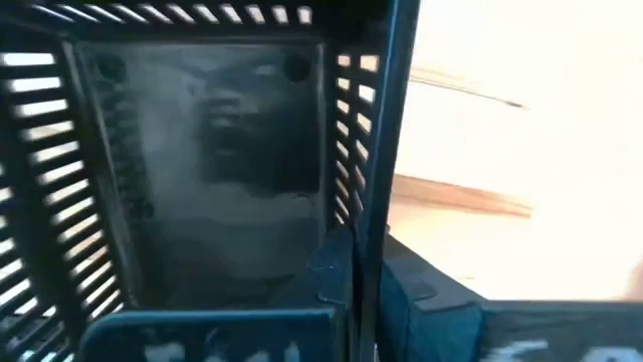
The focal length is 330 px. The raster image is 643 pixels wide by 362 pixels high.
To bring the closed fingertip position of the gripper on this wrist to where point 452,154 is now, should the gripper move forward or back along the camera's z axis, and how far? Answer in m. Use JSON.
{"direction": "forward", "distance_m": 0.021}

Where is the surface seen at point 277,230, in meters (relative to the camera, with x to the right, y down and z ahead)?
(-0.021, 0.021, 0.140)

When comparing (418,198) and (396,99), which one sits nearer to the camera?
(396,99)

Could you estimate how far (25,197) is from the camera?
0.112m

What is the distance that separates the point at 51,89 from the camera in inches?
4.56

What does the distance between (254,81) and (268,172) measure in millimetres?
35

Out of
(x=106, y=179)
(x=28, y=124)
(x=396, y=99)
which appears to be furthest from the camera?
(x=106, y=179)

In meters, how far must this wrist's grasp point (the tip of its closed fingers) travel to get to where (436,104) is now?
0.058

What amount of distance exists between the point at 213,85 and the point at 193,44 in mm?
15

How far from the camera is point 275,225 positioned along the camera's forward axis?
0.140 m

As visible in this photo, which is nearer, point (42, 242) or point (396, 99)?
point (396, 99)

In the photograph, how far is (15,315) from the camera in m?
0.111

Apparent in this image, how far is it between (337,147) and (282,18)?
0.048 metres

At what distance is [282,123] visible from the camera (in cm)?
12.6

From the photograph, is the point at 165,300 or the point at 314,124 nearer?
the point at 314,124

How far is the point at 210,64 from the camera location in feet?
0.392

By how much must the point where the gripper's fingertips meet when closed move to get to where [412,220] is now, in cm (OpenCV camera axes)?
(2.6, -0.2, 3.2)

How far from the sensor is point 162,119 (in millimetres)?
126

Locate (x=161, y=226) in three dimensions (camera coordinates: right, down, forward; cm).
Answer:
(-7.1, 1.9, 13.9)

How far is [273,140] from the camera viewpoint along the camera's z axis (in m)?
0.128

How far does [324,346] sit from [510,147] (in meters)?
0.125

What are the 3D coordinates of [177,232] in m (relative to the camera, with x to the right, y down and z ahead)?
(-0.065, 0.022, 0.140)

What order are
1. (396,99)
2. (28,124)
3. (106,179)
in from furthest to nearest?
1. (106,179)
2. (28,124)
3. (396,99)

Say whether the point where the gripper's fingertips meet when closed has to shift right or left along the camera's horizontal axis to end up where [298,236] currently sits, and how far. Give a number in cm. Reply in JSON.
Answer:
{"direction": "left", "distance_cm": 2.3}

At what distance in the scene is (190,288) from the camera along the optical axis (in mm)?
149

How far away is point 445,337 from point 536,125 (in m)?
0.115

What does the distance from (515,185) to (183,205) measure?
141 millimetres
